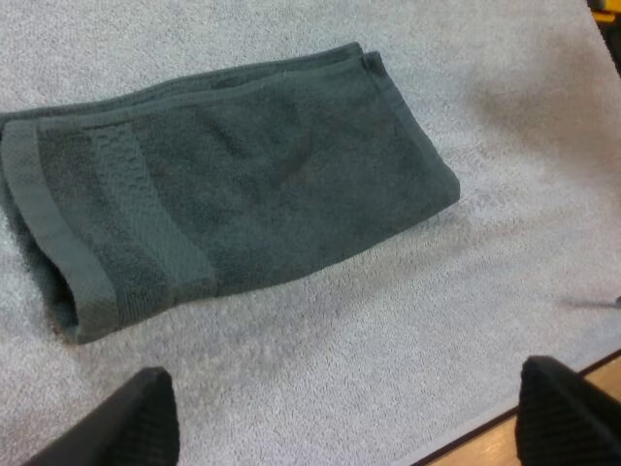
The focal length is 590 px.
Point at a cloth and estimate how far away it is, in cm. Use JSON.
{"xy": [227, 182], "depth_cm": 38.0}
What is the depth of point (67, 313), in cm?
31.2
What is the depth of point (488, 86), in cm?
54.1
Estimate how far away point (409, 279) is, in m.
0.430
